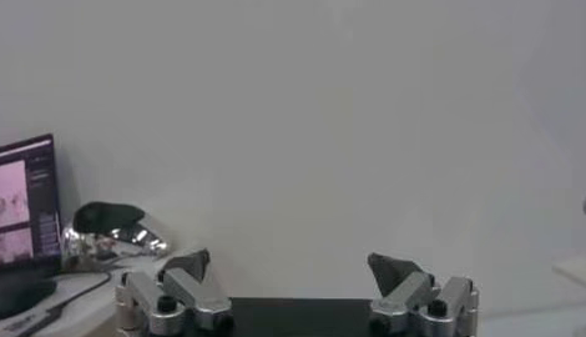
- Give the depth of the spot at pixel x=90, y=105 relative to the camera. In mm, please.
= 761
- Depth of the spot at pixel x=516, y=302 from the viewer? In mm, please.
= 654
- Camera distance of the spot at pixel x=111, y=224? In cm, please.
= 67.8
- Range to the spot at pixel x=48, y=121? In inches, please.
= 30.6
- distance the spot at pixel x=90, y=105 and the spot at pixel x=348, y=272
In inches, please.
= 22.3
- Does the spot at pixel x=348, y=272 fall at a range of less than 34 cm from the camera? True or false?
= False
